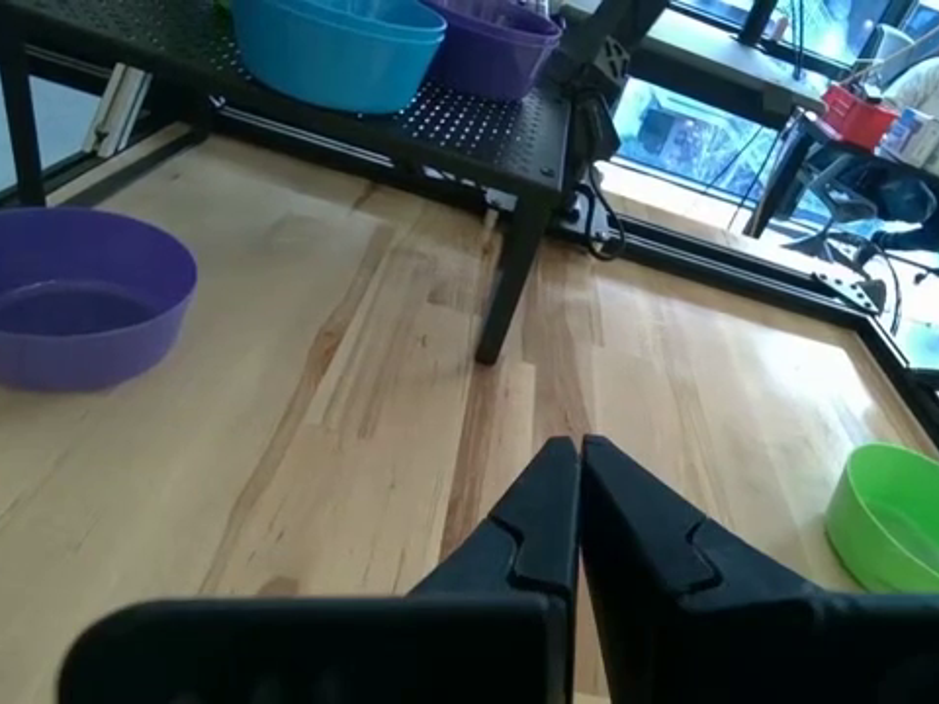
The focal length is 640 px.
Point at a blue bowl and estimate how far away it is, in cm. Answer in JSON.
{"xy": [351, 69], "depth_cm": 32.8}
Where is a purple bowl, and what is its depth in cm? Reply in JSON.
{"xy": [51, 286], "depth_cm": 35.6}
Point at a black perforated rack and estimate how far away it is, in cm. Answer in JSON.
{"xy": [495, 143], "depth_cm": 38.6}
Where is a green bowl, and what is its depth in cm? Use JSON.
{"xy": [926, 540], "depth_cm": 42.5}
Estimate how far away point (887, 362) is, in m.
0.633
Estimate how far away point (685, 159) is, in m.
3.406
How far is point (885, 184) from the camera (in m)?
2.713
